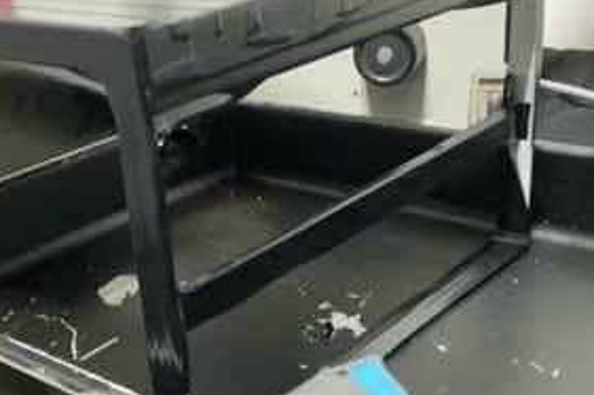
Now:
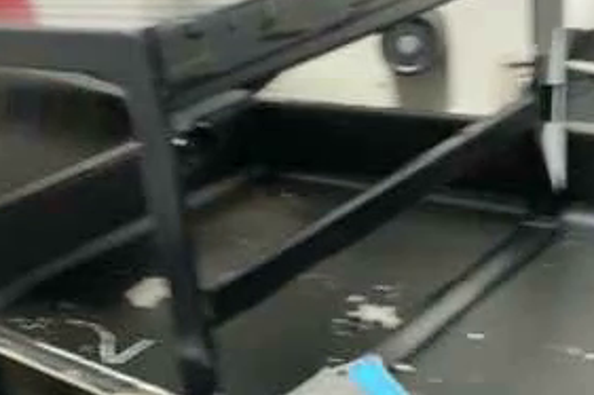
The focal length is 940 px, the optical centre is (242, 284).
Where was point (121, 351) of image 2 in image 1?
[89, 349]
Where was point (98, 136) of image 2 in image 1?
[71, 129]
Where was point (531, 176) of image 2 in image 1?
[503, 192]
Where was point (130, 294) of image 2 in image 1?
[101, 291]
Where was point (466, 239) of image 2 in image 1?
[435, 252]
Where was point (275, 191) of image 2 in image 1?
[245, 194]
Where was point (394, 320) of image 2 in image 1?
[361, 329]
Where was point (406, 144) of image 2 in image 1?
[383, 154]
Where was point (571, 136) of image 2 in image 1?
[542, 154]
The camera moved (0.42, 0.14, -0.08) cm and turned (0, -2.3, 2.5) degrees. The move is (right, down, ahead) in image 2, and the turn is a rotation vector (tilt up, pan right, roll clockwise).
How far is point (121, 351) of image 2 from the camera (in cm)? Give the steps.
In image 1: (89, 349)
Lens distortion: small
With the camera's turn undone = (89, 349) rotated by (0, 2.3, -2.5) degrees = (130, 354)
Disparity in x = 130 - 121 = 9 px, too small to triangulate
Depth: about 40.8 cm
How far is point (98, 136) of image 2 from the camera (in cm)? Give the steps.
In image 1: (71, 129)
Lens distortion: small
With the camera's turn undone = (71, 129) rotated by (0, 2.3, -2.5) degrees = (103, 137)
Disparity in x = 103 - 98 = 5 px, too small to triangulate
Depth: about 70.5 cm
